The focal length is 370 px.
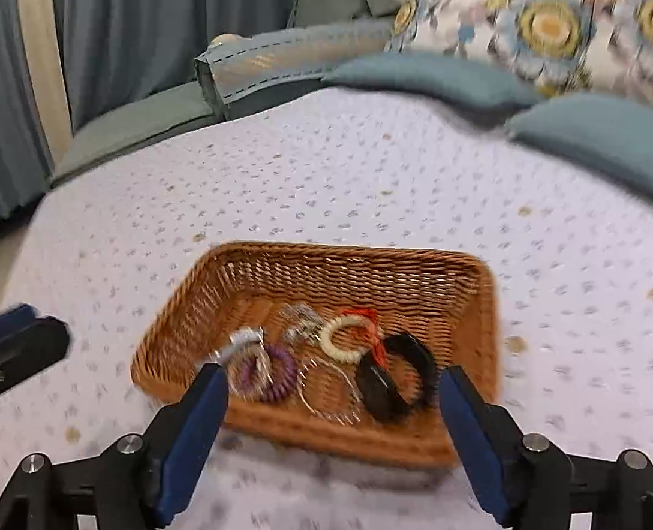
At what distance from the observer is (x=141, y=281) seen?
453 millimetres

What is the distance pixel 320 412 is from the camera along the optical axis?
0.27 metres

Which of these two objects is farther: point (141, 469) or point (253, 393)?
point (253, 393)

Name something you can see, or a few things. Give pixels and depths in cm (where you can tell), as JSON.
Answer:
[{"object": "wicker basket", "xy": [338, 265], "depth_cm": 35.3}, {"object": "black bangle", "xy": [401, 376]}, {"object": "bed", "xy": [608, 355], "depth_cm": 27.2}]

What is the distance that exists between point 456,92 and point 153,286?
669 millimetres

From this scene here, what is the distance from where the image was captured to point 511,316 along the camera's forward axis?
32.9 centimetres

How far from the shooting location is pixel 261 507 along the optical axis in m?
0.23

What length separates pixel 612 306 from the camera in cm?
32.0

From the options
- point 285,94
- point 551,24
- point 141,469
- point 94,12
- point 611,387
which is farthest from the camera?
point 94,12

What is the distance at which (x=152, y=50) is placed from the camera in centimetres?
175.4

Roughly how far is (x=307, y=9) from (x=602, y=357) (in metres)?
2.22

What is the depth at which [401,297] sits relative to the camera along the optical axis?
0.34m

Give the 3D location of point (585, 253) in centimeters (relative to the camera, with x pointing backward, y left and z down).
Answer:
(-38.6, -32.9, -1.7)

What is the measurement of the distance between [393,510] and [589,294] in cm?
31.5

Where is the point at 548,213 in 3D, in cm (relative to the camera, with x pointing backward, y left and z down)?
(-45.5, -31.6, -7.5)

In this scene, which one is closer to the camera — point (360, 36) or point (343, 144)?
point (343, 144)

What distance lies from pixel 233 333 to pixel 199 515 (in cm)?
18.1

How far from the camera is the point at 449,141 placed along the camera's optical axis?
66.4cm
